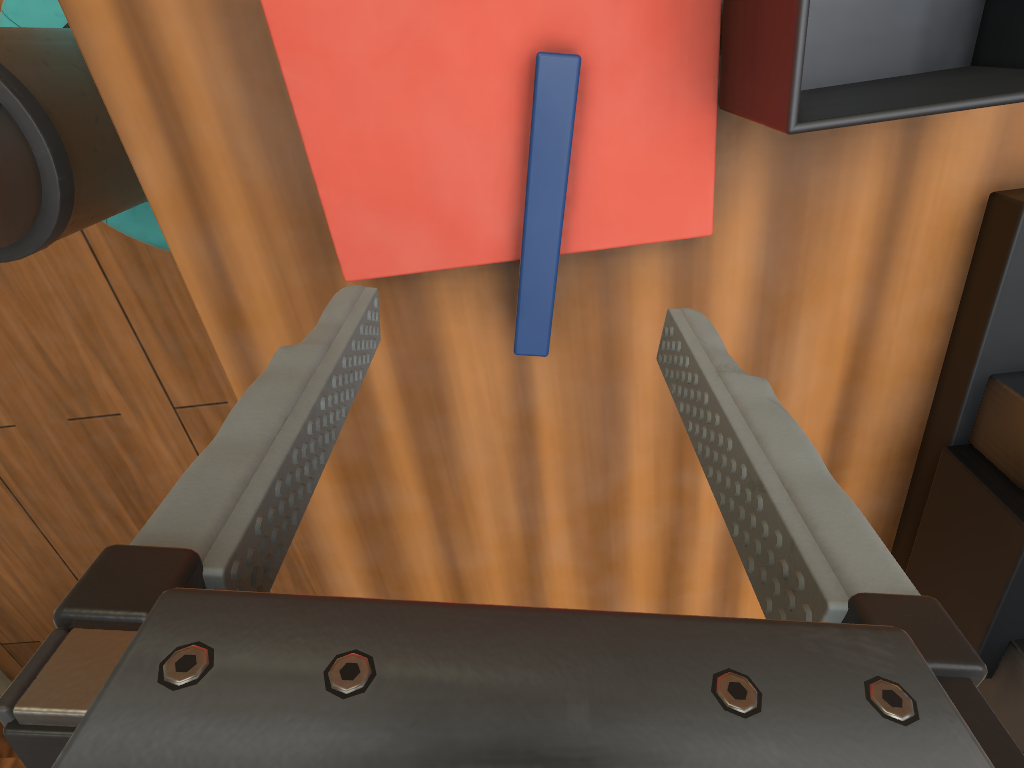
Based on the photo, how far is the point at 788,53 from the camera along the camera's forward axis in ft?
0.679

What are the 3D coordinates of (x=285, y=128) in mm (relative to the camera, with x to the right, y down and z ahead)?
(-117, -133, 301)

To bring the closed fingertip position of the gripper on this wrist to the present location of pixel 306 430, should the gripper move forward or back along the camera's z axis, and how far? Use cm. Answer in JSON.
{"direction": "back", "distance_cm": 6.0}

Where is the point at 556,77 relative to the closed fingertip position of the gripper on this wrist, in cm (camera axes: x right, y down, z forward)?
(1.7, -11.8, 8.9)

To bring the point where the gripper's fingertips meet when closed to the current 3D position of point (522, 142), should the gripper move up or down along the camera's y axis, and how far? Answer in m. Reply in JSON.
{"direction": "up", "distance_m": 0.100}

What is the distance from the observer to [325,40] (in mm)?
262

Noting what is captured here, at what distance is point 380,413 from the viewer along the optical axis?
0.392 m

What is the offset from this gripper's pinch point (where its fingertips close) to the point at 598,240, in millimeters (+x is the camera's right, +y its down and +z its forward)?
(43, -58, 139)

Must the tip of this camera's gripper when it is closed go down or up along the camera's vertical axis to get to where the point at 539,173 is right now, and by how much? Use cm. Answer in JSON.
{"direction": "up", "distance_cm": 8.3}

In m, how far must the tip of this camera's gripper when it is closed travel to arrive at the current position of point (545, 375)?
0.208

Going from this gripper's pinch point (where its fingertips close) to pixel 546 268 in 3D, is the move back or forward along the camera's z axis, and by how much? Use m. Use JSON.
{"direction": "forward", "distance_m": 0.135}

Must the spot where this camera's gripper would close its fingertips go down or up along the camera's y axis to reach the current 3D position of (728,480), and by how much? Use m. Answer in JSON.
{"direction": "down", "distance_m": 0.036}

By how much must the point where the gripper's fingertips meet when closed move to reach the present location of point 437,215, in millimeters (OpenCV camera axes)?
(-41, -70, 134)

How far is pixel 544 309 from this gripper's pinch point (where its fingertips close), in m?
0.149

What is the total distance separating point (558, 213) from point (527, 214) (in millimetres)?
15

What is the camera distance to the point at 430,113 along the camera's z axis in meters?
0.276

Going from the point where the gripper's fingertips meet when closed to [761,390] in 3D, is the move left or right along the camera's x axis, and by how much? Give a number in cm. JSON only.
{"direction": "right", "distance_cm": 5.2}

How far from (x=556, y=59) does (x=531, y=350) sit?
143 mm

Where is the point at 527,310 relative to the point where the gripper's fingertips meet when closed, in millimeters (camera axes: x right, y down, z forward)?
(6, -22, 147)
